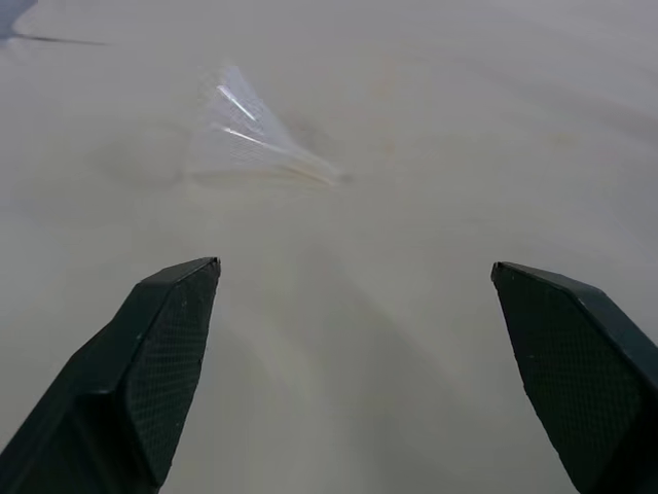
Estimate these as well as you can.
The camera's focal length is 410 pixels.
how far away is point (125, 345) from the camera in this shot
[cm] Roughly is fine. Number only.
6
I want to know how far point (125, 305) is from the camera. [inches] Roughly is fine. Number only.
3
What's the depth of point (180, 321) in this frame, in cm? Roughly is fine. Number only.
7
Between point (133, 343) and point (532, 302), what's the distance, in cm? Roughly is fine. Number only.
8
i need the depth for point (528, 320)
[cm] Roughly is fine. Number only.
8
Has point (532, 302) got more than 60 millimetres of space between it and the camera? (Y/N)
Y
